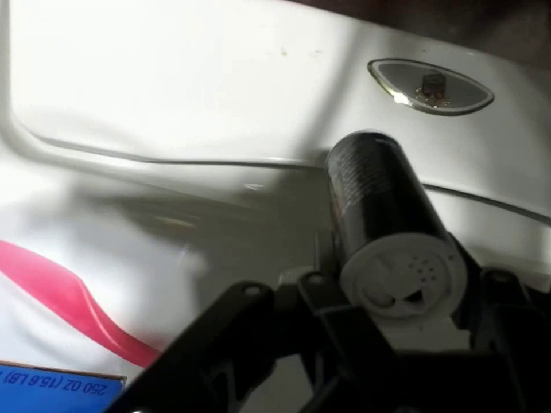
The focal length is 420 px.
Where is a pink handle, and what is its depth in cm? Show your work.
Pixel: (56, 287)
Edge pixels: (53, 312), (78, 278)
Apparent size = sqrt((78 - 53)^2 + (312 - 278)^2) = 42 px
Actual size ≈ 2.5 cm
Distance = focal length * actual size / apparent size = 420 * 2.5 / 42 = 25.0 cm
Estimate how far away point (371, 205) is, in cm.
14.6
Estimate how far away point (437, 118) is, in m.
0.28
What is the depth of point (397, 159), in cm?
17.7
